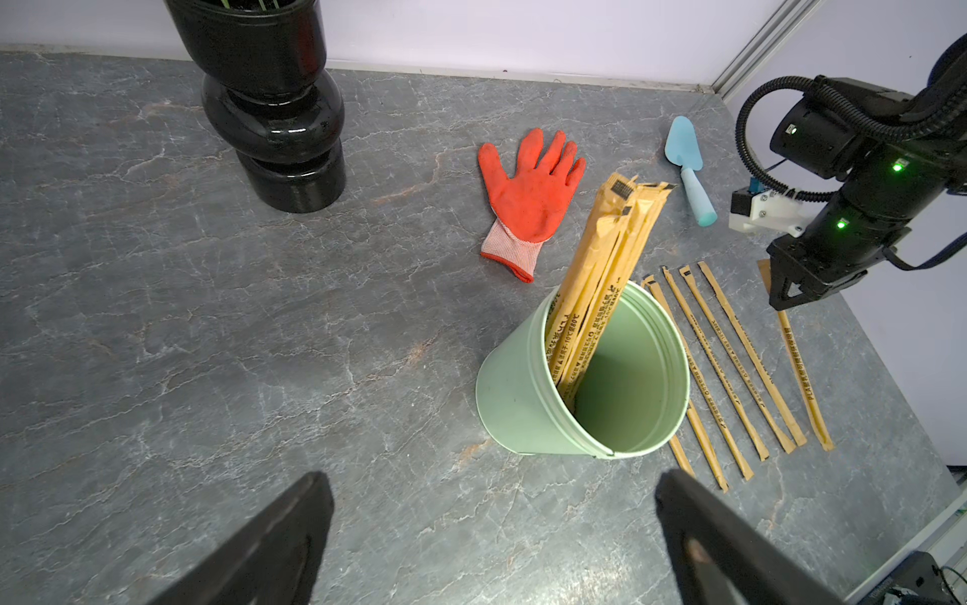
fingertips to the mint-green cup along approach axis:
0.14 m.
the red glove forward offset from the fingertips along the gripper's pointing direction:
0.37 m.
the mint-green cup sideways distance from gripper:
0.11 m to the right.
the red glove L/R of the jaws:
Right.
